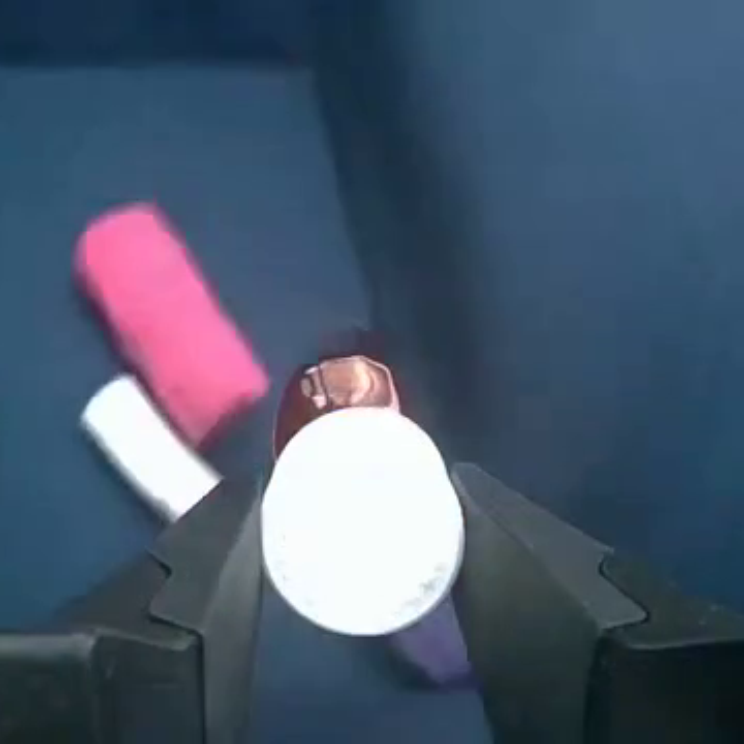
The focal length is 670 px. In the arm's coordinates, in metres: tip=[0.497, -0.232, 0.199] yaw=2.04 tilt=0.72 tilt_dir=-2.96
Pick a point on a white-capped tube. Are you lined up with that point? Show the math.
White-capped tube: pixel (362, 519)
Spot straight below the gripper: (352, 488)
Offset right in the picture ≈ -0.006 m
Offset up in the picture ≈ -0.007 m
Picture right, in the arm's axes = (cos(yaw), sin(yaw)) = (cos(2.04), sin(2.04)) = (-0.452, 0.892)
Picture up, in the arm's axes = (-sin(yaw), cos(yaw)) = (-0.892, -0.452)
Move = offset right * picture right + offset up * picture up = -0.006 * (-0.452, 0.892) + (-0.007) * (-0.892, -0.452) = (0.009, -0.002) m
Goal = tip + move = (0.497, -0.232) + (0.009, -0.002) = (0.506, -0.234) m
Length of the move = sqrt(0.009^2 + (-0.002)^2) = 0.009 m
Lined up (within 0.02 m)? 0.009 < 0.02, so yes
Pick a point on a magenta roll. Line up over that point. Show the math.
Magenta roll: pixel (166, 319)
Spot straight below the gripper: (352, 488)
Offset right in the picture ≈ -0.025 m
Offset up in the picture ≈ 0.095 m
Picture right, in the arm's axes = (cos(yaw), sin(yaw)) = (cos(2.04), sin(2.04)) = (-0.452, 0.892)
Picture up, in the arm's axes = (-sin(yaw), cos(yaw)) = (-0.892, -0.452)
Move = offset right * picture right + offset up * picture up = -0.025 * (-0.452, 0.892) + 0.095 * (-0.892, -0.452) = (-0.073, -0.065) m
Goal = tip + move = (0.497, -0.232) + (-0.073, -0.065) = (0.424, -0.297) m
Length of the move = sqrt((-0.073)^2 + (-0.065)^2) = 0.098 m
Already lined up (within 0.02 m)? 0.098 >= 0.02, so no
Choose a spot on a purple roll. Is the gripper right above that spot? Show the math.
Purple roll: pixel (430, 645)
Spot straight below the gripper: (352, 488)
Offset right in the picture ≈ 0.081 m
Offset up in the picture ≈ -0.033 m
Picture right, in the arm's axes = (cos(yaw), sin(yaw)) = (cos(2.04), sin(2.04)) = (-0.452, 0.892)
Picture up, in the arm's axes = (-sin(yaw), cos(yaw)) = (-0.892, -0.452)
Move = offset right * picture right + offset up * picture up = 0.081 * (-0.452, 0.892) + (-0.033) * (-0.892, -0.452) = (-0.007, 0.087) m
Goal = tip + move = (0.497, -0.232) + (-0.007, 0.087) = (0.490, -0.145) m
Length of the move = sqrt((-0.007)^2 + 0.087^2) = 0.087 m
Lined up (within 0.02 m)? 0.087 >= 0.02, so no
